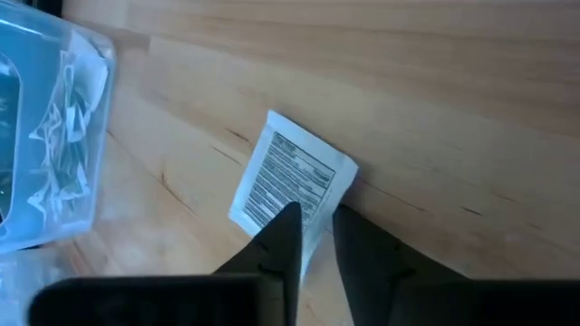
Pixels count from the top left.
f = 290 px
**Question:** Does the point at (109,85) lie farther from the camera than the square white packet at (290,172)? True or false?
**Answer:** True.

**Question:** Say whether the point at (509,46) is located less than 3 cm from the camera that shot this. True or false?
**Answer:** False.

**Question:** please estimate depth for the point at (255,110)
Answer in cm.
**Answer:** About 10.5 cm.

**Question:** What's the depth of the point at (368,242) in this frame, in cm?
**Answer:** About 7.6 cm.

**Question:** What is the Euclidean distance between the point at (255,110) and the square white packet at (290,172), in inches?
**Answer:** About 1.1 in.

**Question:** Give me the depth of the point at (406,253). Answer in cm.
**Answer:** About 6.9 cm.

